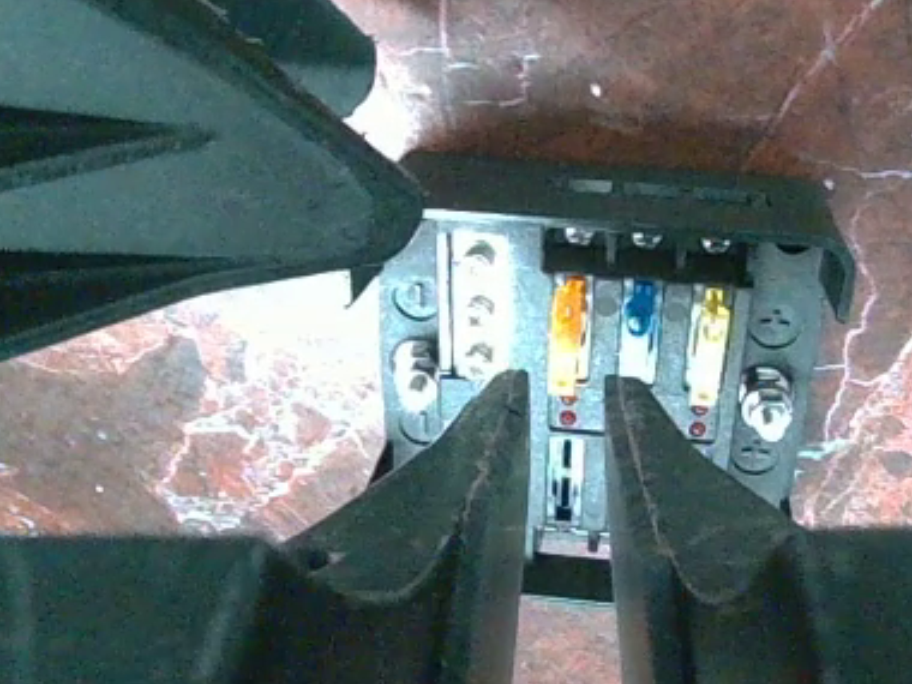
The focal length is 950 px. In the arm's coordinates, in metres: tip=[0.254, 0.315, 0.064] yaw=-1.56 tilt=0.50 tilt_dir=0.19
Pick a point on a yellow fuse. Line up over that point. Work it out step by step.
Yellow fuse: at (570, 308)
Where the gripper would land: (553, 326)
Offset right in the image ~ 0.003 m
Offset up in the image ~ 0.004 m
Image right, in the arm's axes = (cos(yaw), sin(yaw)) = (cos(-1.56), sin(-1.56)) = (0.011, -1.000)
Image up, in the arm's axes = (-sin(yaw), cos(yaw)) = (1.000, 0.011)
Move = offset right * image right + offset up * image up = 0.003 * (0.011, -1.000) + 0.004 * (1.000, 0.011) = (0.004, -0.003) m
Target = tip + move = (0.254, 0.315) + (0.004, -0.003) = (0.258, 0.312) m
Distance to move = sqrt(0.004**2 + (-0.003)**2) = 0.005 m
Lined up before moving (within 0.02 m)? 0.005 < 0.02, so yes
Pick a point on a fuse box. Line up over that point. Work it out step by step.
Fuse box: at (692, 284)
Where the gripper would land: (553, 326)
Offset right in the image ~ 0.024 m
Offset up in the image ~ 0.010 m
Image right, in the arm's axes = (cos(yaw), sin(yaw)) = (cos(-1.56), sin(-1.56)) = (0.011, -1.000)
Image up, in the arm's axes = (-sin(yaw), cos(yaw)) = (1.000, 0.011)
Move = offset right * image right + offset up * image up = 0.024 * (0.011, -1.000) + 0.010 * (1.000, 0.011) = (0.010, -0.024) m
Target = tip + move = (0.254, 0.315) + (0.010, -0.024) = (0.264, 0.291) m
Distance to move = sqrt(0.010**2 + (-0.024)**2) = 0.026 m
Lined up before moving (within 0.02 m)? 0.026 >= 0.02, so no
